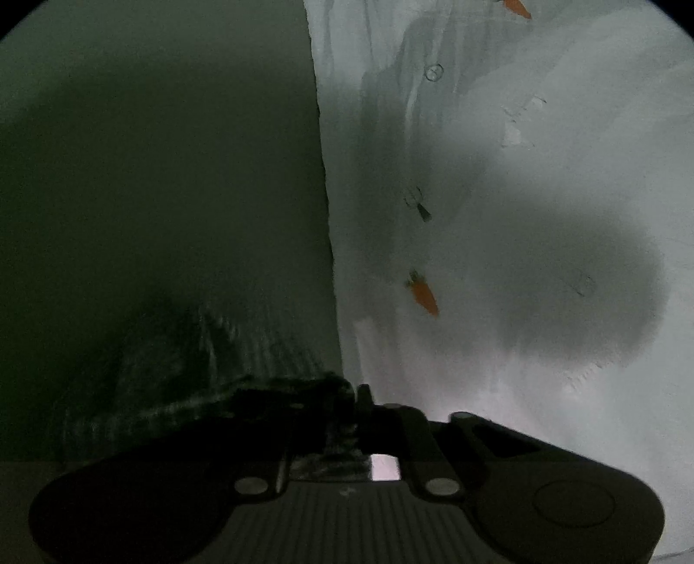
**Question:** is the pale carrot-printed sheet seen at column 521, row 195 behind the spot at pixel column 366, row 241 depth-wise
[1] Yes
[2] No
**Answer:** 2

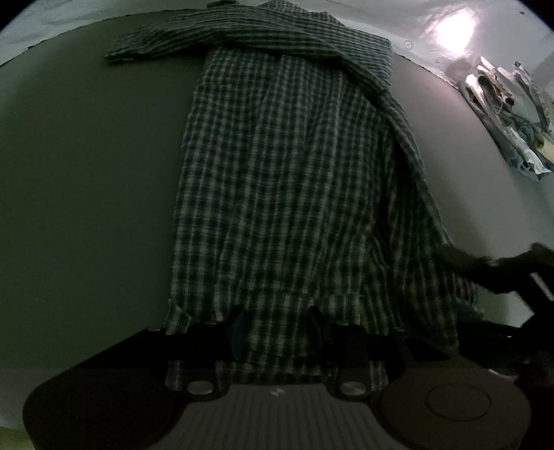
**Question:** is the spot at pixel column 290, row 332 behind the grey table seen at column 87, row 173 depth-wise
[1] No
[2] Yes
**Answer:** 1

